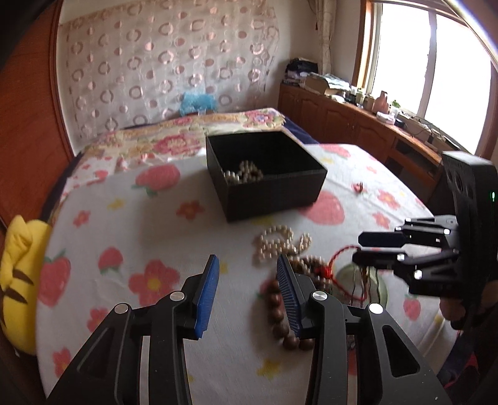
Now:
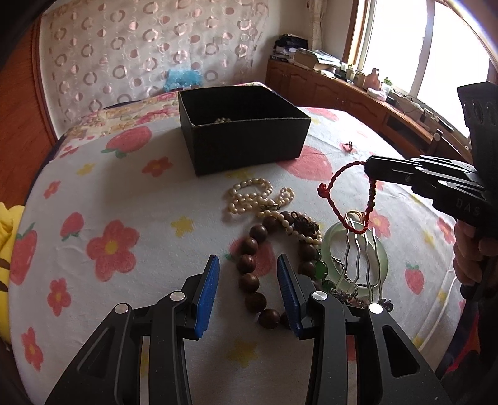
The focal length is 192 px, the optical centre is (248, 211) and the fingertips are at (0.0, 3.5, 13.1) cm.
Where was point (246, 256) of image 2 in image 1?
[274, 295]
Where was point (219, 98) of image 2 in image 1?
[243, 144]
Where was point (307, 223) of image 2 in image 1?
[321, 266]
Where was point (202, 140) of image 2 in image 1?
[236, 194]
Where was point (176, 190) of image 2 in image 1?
[210, 235]
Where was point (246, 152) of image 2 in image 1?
[271, 202]
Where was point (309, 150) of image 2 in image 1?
[324, 195]
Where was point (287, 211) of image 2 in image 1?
[305, 256]
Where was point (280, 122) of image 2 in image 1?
[301, 178]
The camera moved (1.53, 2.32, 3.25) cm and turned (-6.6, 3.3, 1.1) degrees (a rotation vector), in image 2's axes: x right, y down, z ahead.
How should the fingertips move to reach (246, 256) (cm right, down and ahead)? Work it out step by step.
In image 1: (274, 295)
Lens distortion: too large to triangulate
Depth ≈ 12.9 cm
Right of the camera = (x − centre x) × depth ÷ focal length = (246 − 248) × 12.9 ÷ 192 = -0.1 cm
Down from the camera = (y − centre y) × depth ÷ focal length = (256 − 211) × 12.9 ÷ 192 = 3.0 cm
From the fingertips = (right, down, depth) − fingertips = (-0.1, 3.0, 12.9) − (0.0, 3.5, 13.1) = (-0.1, -0.5, -0.2) cm
Would the fingertips close on that exact spot? yes
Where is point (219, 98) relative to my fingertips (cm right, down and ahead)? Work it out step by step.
In image 1: (243, 144)
Lens distortion: too large to triangulate
Depth ≈ 23.8 cm
Right of the camera ≈ -4.2 cm
Down from the camera ≈ -16.2 cm
From the fingertips = (right, down, depth) − fingertips = (-4.2, -16.2, 23.8) − (0.0, 3.5, 13.1) = (-4.2, -19.7, 10.7) cm
Would the fingertips close on that exact spot? no
